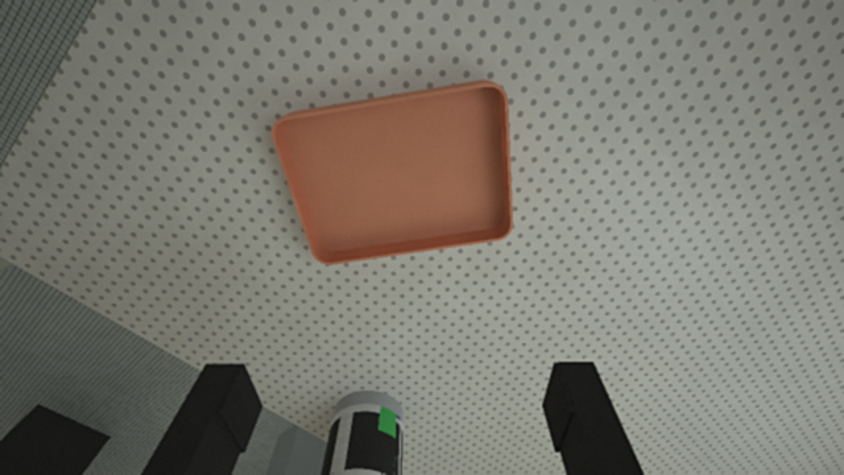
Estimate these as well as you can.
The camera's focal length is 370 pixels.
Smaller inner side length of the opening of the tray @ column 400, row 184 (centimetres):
10.0
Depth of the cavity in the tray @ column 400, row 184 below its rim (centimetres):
1.6
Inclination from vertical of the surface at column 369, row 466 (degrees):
0
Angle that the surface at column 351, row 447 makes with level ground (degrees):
90
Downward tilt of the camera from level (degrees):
62
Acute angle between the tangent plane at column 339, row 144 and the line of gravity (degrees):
90
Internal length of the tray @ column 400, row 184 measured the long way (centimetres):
13.8
